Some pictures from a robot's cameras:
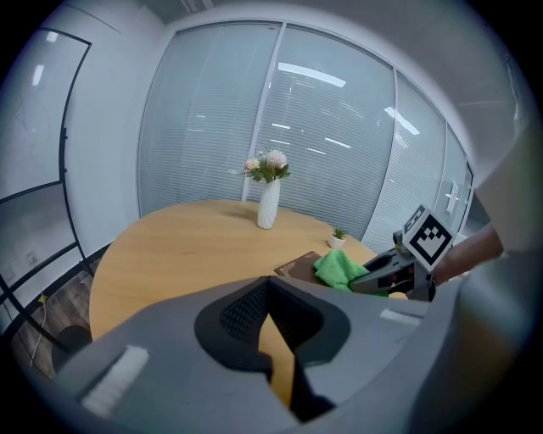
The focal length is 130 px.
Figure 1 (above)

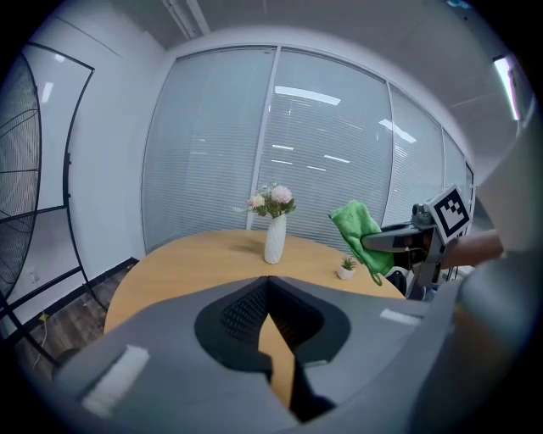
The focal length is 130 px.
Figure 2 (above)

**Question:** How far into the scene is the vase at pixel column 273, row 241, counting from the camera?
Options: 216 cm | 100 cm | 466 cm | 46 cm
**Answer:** 46 cm

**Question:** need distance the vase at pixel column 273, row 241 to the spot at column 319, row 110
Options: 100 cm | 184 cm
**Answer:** 100 cm

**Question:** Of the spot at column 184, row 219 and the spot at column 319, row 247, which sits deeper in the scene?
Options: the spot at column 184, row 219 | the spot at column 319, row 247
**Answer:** the spot at column 184, row 219

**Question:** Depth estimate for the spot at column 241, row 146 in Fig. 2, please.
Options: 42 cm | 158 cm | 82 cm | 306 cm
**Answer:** 82 cm

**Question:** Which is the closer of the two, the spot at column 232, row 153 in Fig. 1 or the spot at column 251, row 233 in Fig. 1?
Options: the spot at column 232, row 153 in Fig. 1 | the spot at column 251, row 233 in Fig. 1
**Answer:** the spot at column 251, row 233 in Fig. 1

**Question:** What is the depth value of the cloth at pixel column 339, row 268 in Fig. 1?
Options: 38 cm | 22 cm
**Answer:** 22 cm

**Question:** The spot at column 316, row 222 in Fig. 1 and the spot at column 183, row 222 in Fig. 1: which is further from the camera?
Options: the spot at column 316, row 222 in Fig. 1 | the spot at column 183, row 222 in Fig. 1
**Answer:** the spot at column 316, row 222 in Fig. 1

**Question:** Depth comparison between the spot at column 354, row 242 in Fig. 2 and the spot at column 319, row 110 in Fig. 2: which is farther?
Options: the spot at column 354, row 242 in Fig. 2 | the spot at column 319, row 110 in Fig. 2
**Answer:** the spot at column 319, row 110 in Fig. 2

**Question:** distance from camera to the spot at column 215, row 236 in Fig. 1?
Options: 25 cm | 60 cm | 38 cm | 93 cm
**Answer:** 38 cm

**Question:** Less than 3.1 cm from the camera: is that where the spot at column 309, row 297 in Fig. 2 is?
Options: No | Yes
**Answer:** No

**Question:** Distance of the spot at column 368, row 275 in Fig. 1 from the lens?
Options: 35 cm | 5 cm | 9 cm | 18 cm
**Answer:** 18 cm

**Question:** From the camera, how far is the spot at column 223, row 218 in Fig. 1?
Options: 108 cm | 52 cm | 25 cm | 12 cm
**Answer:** 52 cm

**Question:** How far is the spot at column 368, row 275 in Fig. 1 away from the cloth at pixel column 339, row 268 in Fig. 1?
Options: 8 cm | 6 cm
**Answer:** 6 cm

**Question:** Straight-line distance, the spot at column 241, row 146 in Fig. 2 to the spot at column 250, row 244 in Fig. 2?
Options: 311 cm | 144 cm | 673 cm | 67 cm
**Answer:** 67 cm

